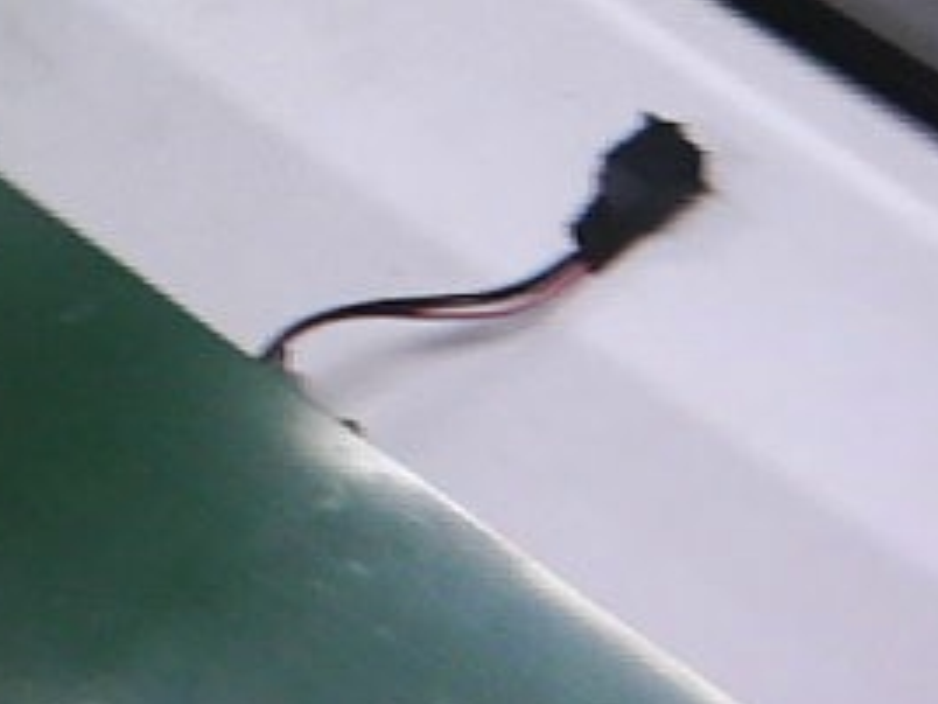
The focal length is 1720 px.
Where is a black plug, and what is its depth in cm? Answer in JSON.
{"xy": [649, 173], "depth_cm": 41.6}
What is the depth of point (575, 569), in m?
0.39
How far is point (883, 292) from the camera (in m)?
0.42
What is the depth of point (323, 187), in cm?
42.7
